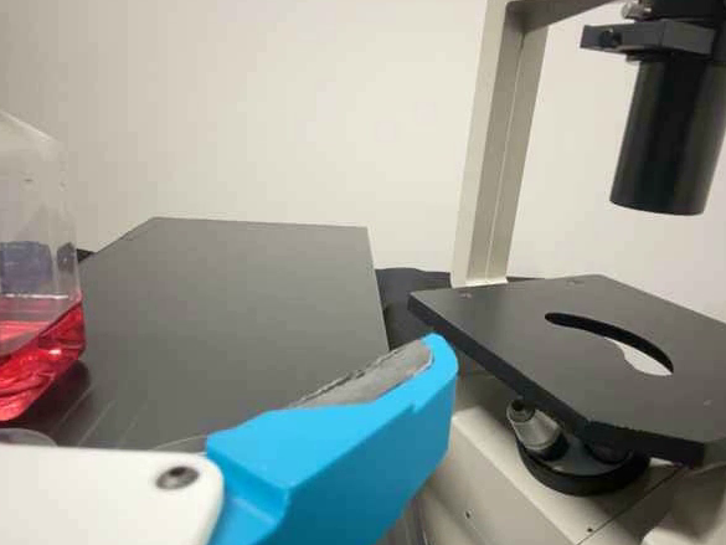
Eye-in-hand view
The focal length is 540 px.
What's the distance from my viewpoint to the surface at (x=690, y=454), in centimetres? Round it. approx. 22 centimetres
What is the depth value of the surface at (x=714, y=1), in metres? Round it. approx. 0.23 metres
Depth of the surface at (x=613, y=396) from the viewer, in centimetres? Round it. approx. 25 centimetres
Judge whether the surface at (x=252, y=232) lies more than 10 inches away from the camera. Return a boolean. true
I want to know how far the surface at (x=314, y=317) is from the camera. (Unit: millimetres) approx. 384 millimetres
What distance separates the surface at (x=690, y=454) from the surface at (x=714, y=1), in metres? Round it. approx. 0.19 metres
